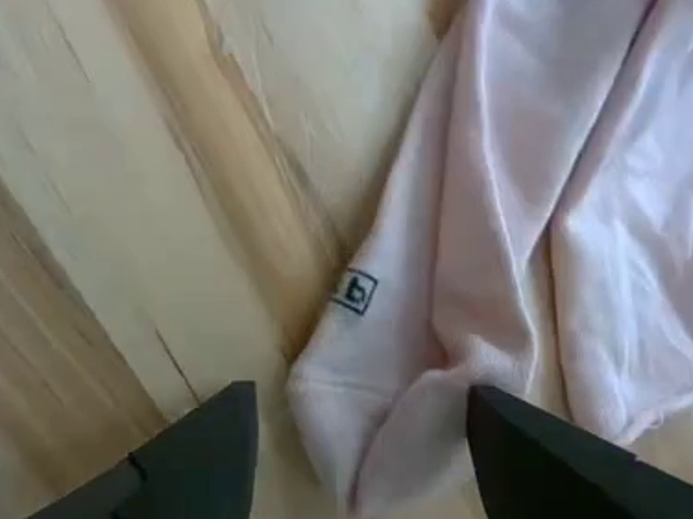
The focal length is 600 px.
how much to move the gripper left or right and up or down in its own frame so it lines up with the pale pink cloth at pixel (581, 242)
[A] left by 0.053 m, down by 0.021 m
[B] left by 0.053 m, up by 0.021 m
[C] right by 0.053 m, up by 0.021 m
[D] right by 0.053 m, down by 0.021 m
C
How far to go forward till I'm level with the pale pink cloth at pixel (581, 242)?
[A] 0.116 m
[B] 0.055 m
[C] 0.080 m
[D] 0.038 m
D
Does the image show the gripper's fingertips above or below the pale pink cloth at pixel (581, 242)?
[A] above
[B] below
B
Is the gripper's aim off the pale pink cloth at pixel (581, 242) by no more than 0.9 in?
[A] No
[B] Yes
A
